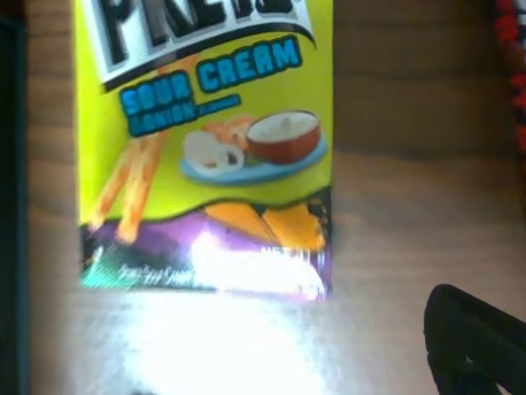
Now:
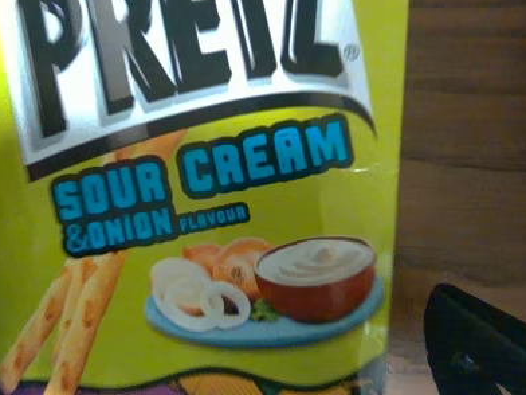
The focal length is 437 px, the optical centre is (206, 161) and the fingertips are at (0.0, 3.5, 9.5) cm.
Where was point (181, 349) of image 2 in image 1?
[203, 189]
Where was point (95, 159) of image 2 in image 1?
[146, 75]
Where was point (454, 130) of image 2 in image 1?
[383, 54]
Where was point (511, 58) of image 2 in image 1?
[419, 2]
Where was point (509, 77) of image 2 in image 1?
[418, 14]
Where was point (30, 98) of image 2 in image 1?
[104, 41]
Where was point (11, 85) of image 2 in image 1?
[91, 34]
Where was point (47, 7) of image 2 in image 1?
out of view
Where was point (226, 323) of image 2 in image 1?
[230, 169]
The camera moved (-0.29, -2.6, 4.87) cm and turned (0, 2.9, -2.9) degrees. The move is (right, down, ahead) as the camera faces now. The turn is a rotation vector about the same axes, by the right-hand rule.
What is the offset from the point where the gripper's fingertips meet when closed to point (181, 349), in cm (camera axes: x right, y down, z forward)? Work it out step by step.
Same point in image 1: (203, 189)
Lens distortion: small
Without the rotation = (203, 189) rotated by (0, -2.9, 2.9) degrees = (179, 188)
Parallax in y = 188 − 349 = -161 px
Pixels from centre = 188 − 161 = 27 px
Depth = (focal length × move down − pixels from centre × move ahead) / parallax = (437 × (-2.6) − 27 × 4.87) / (-161) = (-1136.2 − 131.49) / (-161) = -1267.69 / (-161) = 7.9 cm
Right of the camera = (x − centre x) × depth / focal length = (181 − 206) × 7.9 / 437 = -0.5 cm
Down from the camera = (y − centre y) × depth / focal length = (349 − 161) × 7.9 / 437 = 3.4 cm
Offset = (right, down, depth) − fingertips = (-0.5, 3.4, 7.9) − (0.0, 3.5, 9.5) = (-0.5, -0.1, -1.6) cm
Between the fingers? yes
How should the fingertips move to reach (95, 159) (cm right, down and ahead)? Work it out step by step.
Same point in image 1: (146, 75)
Lens distortion: small
Without the rotation = (146, 75) rotated by (0, -2.9, 2.9) degrees = (128, 71)
Parallax in y = 71 − 159 = -88 px
Pixels from centre = 71 − 161 = -90 px
Depth = (focal length × move down − pixels from centre × move ahead) / parallax = (437 × (-2.6) − (-90) × 4.87) / (-88) = (-1136.2 − (-438.3)) / (-88) = -697.9 / (-88) = 7.9 cm
Right of the camera = (x − centre x) × depth / focal length = (95 − 206) × 7.9 / 437 = -2.0 cm
Down from the camera = (y − centre y) × depth / focal length = (159 − 161) × 7.9 / 437 = 0.0 cm
Offset = (right, down, depth) − fingertips = (-2.0, 0.0, 7.9) − (0.0, 3.5, 9.5) = (-2.0, -3.5, -1.6) cm
Between the fingers? no
